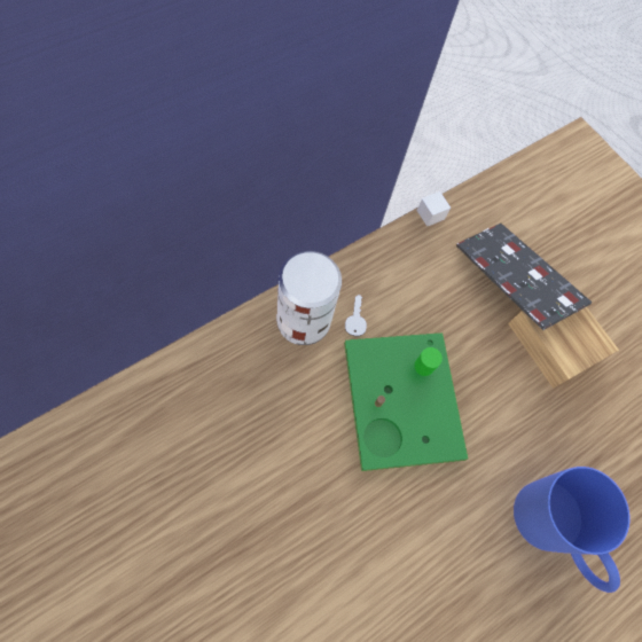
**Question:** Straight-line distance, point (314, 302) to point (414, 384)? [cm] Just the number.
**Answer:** 17.6

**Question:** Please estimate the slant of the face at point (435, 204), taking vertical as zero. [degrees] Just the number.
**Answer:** 89

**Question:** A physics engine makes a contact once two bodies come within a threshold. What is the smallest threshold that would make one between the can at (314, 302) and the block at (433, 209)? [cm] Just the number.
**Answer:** 18.7

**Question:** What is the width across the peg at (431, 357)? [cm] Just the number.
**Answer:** 2.5

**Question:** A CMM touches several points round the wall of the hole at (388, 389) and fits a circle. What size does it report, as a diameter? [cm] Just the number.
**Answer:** 1.1

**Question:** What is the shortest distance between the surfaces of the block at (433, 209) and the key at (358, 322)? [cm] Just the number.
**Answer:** 14.4

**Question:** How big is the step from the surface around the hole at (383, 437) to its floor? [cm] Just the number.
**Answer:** 0.9

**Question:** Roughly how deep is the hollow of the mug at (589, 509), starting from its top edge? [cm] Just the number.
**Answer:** 8.5

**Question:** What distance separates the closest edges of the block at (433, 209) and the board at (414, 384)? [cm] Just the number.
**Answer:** 15.9

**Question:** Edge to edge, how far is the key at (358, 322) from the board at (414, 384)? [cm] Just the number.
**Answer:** 0.8

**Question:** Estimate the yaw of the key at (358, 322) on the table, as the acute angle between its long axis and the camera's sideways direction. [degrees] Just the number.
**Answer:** 82

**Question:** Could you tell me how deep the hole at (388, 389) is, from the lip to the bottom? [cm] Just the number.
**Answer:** 0.9

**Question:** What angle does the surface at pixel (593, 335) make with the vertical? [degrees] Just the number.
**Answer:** 90

